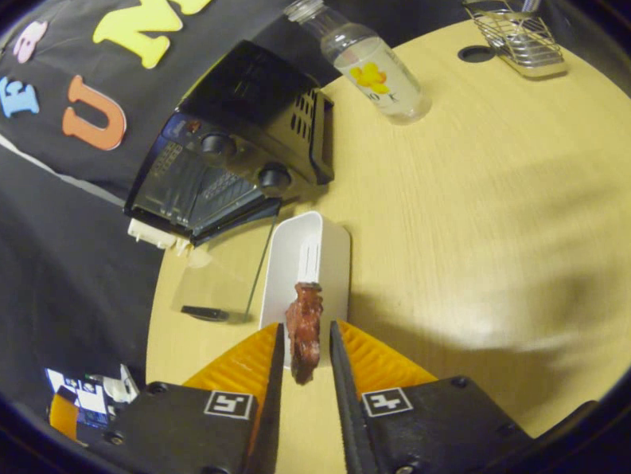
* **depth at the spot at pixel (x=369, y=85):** 8 in.
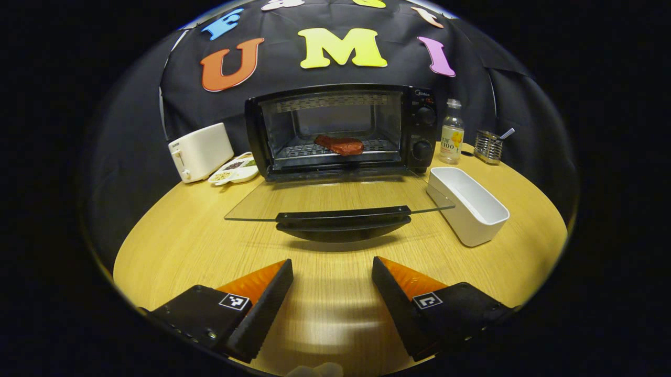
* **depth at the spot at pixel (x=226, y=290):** 3 in.
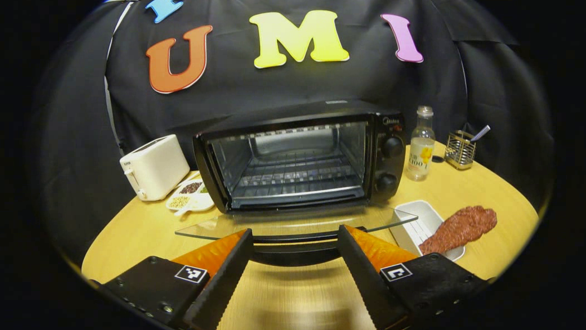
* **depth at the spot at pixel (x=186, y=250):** 9 in.
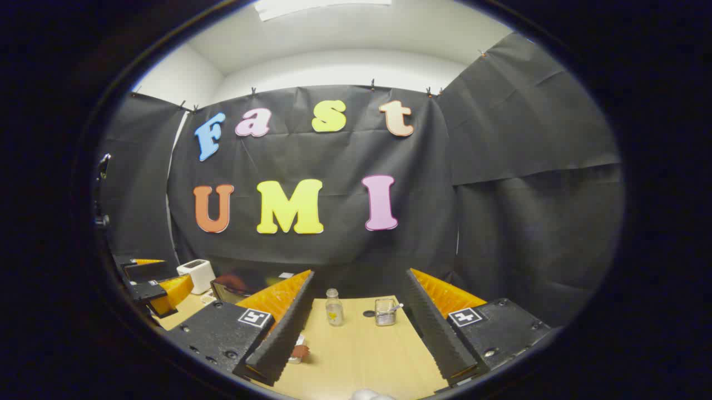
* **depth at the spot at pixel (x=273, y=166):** 34 in.
